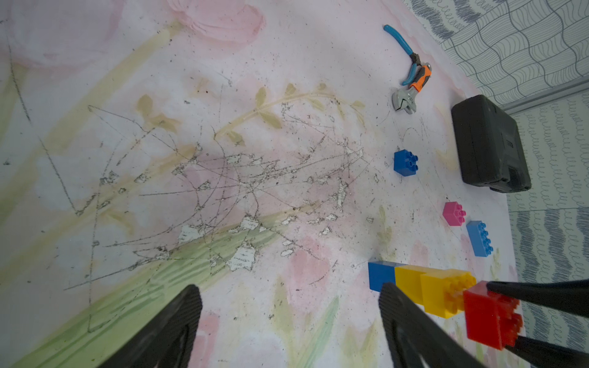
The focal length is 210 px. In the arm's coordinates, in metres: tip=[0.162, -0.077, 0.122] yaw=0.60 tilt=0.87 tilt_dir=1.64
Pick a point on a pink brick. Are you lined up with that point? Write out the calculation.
Pink brick: pixel (452, 212)
Where the gripper would land if it went straight down: (227, 265)
Offset right in the image ≈ 0.411 m
Offset up in the image ≈ 0.063 m
Image right, in the arm's axes = (cos(yaw), sin(yaw)) = (cos(0.60), sin(0.60)) = (0.825, 0.565)
Image up, in the arm's axes = (-sin(yaw), cos(yaw)) = (-0.565, 0.825)
Move = offset right × image right + offset up × image up = 0.411 × (0.825, 0.565) + 0.063 × (-0.565, 0.825) = (0.303, 0.284) m
Goal = tip + move = (0.162, -0.077) + (0.303, 0.284) = (0.465, 0.207) m
Length of the move = √(0.303² + 0.284²) = 0.415 m
Lined up (within 0.02 m)? 0.415 ≥ 0.02, so no
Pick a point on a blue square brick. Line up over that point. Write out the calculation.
Blue square brick: pixel (406, 166)
Where the gripper would land if it went straight down: (227, 265)
Offset right in the image ≈ 0.271 m
Offset up in the image ≈ 0.125 m
Image right, in the arm's axes = (cos(yaw), sin(yaw)) = (cos(0.60), sin(0.60)) = (0.825, 0.565)
Image up, in the arm's axes = (-sin(yaw), cos(yaw)) = (-0.565, 0.825)
Move = offset right × image right + offset up × image up = 0.271 × (0.825, 0.565) + 0.125 × (-0.565, 0.825) = (0.153, 0.256) m
Goal = tip + move = (0.162, -0.077) + (0.153, 0.256) = (0.315, 0.179) m
Length of the move = √(0.153² + 0.256²) = 0.298 m
Lined up to begin with (within 0.02 m)? 0.298 ≥ 0.02, so no
